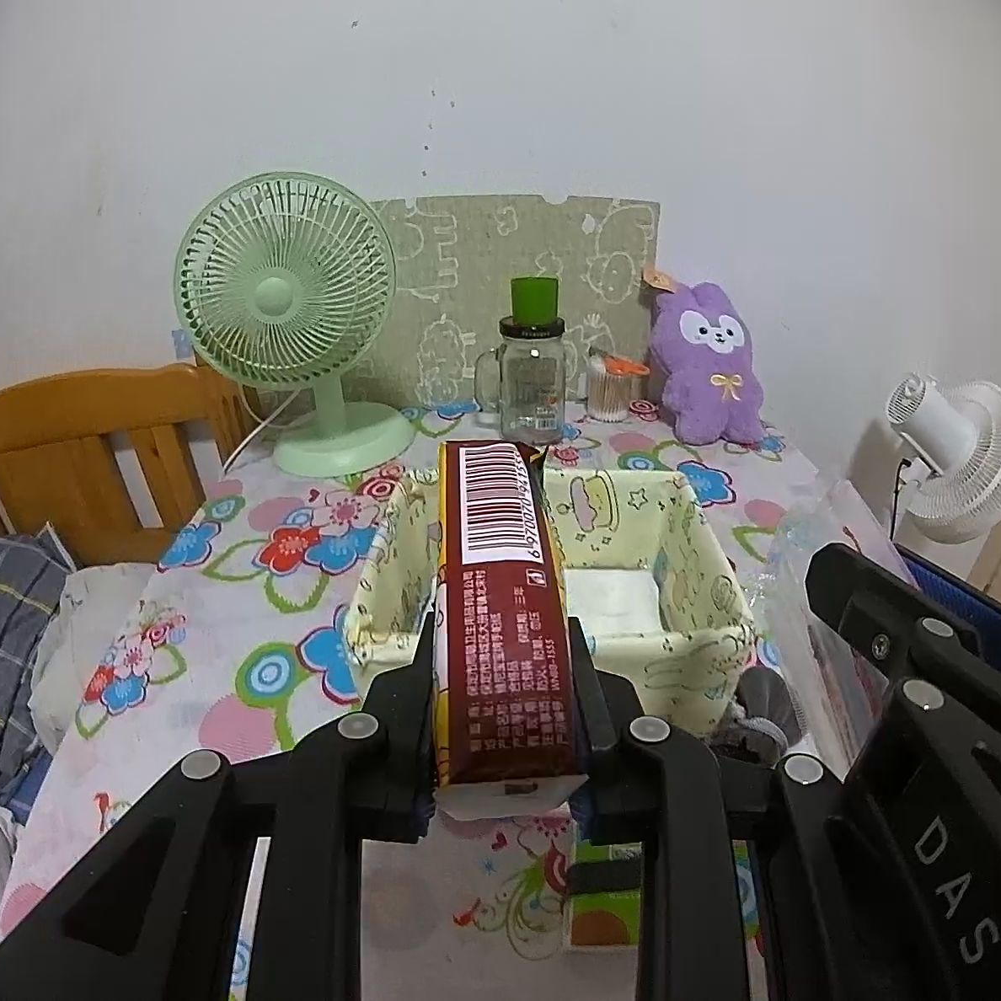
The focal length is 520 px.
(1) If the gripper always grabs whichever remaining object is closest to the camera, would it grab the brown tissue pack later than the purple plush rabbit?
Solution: no
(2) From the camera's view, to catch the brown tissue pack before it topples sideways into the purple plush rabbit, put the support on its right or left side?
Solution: right
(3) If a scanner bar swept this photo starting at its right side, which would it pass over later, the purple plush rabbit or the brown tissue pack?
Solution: the brown tissue pack
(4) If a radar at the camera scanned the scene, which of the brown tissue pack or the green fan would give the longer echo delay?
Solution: the green fan
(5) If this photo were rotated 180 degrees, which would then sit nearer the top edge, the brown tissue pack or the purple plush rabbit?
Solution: the brown tissue pack
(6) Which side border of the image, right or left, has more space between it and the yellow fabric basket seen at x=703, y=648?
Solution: left
